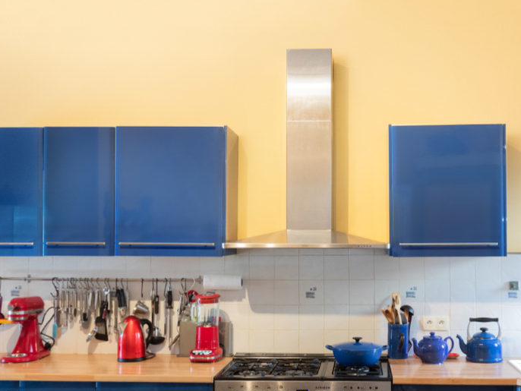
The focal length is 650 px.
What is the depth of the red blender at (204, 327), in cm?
368.4
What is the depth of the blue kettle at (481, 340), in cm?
361.9
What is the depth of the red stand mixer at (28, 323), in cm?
366.0
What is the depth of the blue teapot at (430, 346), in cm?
355.3
